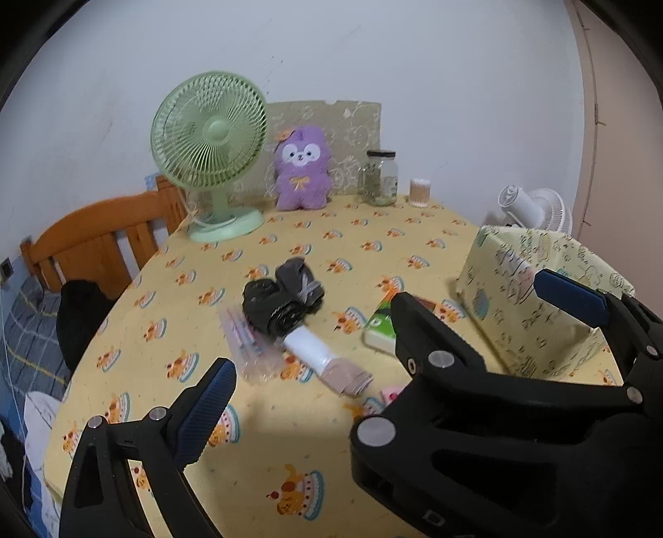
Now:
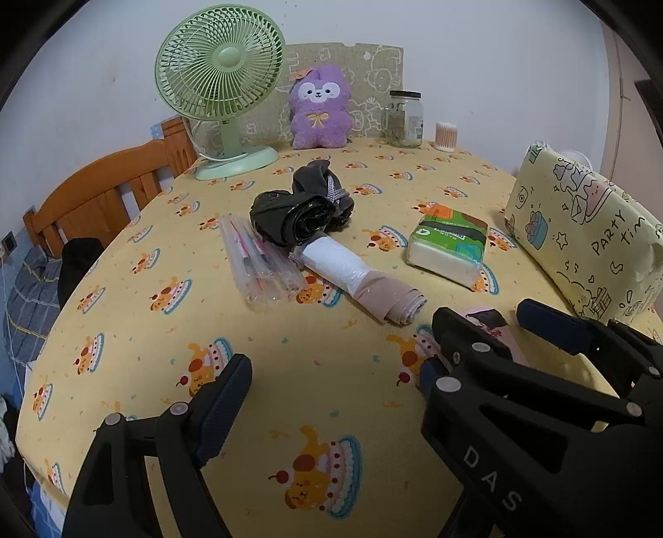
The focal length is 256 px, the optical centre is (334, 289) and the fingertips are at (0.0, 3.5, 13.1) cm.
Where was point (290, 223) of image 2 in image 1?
[273, 322]
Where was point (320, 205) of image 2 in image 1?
[296, 307]
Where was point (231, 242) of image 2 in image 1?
[228, 329]
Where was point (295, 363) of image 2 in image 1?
[280, 423]
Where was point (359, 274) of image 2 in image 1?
[324, 362]
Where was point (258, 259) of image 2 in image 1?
[251, 347]
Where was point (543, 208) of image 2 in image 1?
[486, 287]
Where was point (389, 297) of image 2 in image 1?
[345, 378]
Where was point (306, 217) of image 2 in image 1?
[285, 318]
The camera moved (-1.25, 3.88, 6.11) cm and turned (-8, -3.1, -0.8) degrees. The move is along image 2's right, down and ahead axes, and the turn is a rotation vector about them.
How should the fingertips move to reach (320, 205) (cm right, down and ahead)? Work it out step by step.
Match in image 1: (296, 307)
Lens distortion: small
Without the rotation = (296, 307) rotated by (8, 3.1, 0.8) degrees = (310, 271)
Disparity in y = 271 - 205 = 66 px
Pixels from centre = 271 - 289 = -18 px
Depth = (focal length * move down - pixels from centre * move ahead) / disparity = (256 * 3.88 - (-18) * 6.11) / 66 = (993.28 - (-109.98)) / 66 = 1103.26 / 66 = 16.7 cm
Right of the camera: about -0.9 cm
Down from the camera: about -5.8 cm
From the fingertips = (right, down, depth) - fingertips = (-0.9, -5.8, 16.7) - (0.0, 3.5, 13.1) = (-0.9, -9.3, 3.6) cm
Between the fingers? no
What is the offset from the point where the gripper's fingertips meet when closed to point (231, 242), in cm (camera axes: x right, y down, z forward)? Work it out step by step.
Match in image 1: (228, 329)
Lens distortion: too large to triangulate
Depth: about 16.6 cm
Right of the camera: about -7.2 cm
Down from the camera: about -3.3 cm
From the fingertips = (right, down, depth) - fingertips = (-7.2, -3.3, 16.6) - (0.0, 3.5, 13.1) = (-7.2, -6.8, 3.5) cm
Between the fingers? no
